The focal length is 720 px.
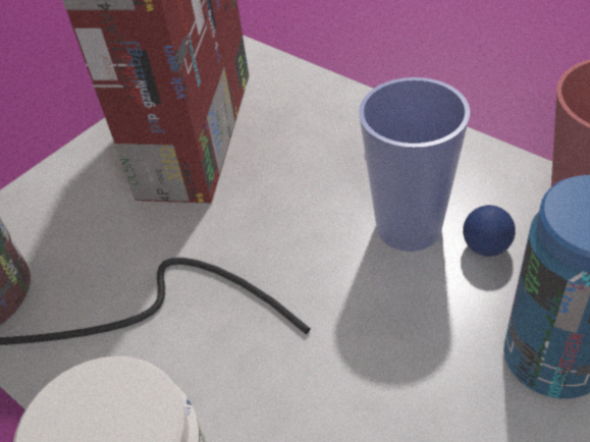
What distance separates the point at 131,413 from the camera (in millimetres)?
334

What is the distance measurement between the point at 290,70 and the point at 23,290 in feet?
1.060

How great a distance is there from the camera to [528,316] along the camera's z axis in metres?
0.401

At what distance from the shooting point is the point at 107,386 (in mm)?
345

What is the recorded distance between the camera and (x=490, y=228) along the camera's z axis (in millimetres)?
493

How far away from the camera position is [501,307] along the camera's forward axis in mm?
488

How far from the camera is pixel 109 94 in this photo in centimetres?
51.2

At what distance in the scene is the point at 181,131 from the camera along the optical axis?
1.733 feet

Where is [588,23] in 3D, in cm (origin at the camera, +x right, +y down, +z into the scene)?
(28.8, -19.3, 70.8)

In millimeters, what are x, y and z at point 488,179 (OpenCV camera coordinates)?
(154, -33, 572)

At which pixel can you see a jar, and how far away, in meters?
(580, 283), 0.355 meters

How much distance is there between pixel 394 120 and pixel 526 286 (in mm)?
166

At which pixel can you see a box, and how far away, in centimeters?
[160,51], 47.9 centimeters

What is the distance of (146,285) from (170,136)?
4.35 inches

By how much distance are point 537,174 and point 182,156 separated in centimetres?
27.8

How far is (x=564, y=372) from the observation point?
411 millimetres
